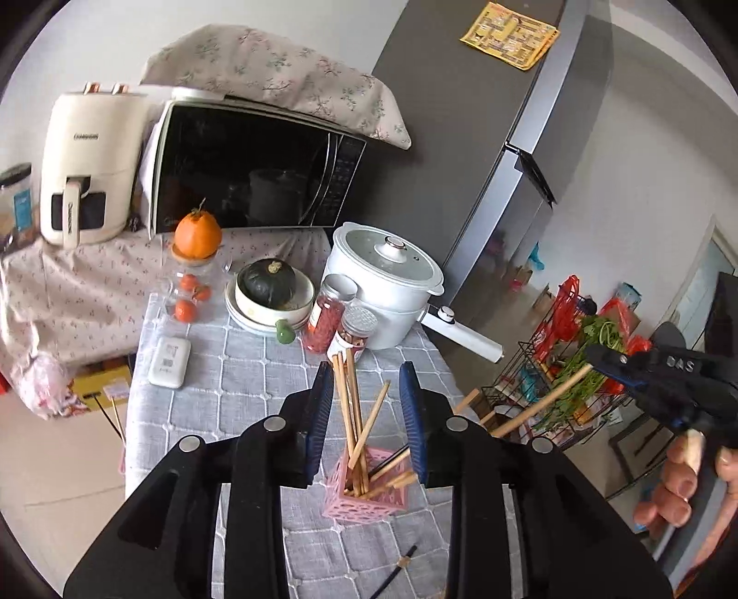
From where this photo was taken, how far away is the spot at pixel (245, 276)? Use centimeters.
47.8 cm.
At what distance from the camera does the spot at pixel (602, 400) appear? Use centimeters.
47.5 cm.
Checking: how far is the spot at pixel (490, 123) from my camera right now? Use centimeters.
55.6 cm.
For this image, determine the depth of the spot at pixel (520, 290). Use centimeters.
251.9 cm.
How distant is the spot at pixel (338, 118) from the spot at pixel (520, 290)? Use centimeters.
256.9 cm.
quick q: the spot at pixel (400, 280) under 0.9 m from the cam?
Yes.
